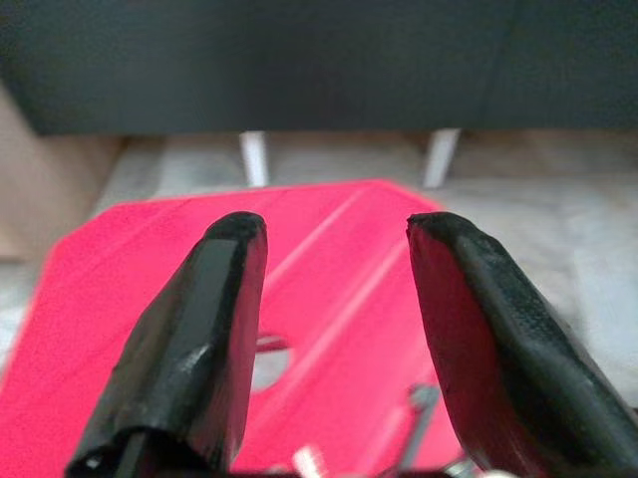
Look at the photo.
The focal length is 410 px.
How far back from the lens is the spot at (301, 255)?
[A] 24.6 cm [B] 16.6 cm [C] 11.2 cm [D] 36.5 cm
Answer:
[A] 24.6 cm
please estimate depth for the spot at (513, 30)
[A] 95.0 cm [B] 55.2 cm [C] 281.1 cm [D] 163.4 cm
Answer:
[B] 55.2 cm
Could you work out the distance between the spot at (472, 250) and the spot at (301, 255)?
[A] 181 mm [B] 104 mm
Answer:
[A] 181 mm
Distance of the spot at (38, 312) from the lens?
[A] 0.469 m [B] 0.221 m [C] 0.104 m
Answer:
[B] 0.221 m
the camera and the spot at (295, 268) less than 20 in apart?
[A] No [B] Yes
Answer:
[B] Yes
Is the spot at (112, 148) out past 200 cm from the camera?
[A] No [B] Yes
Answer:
[A] No
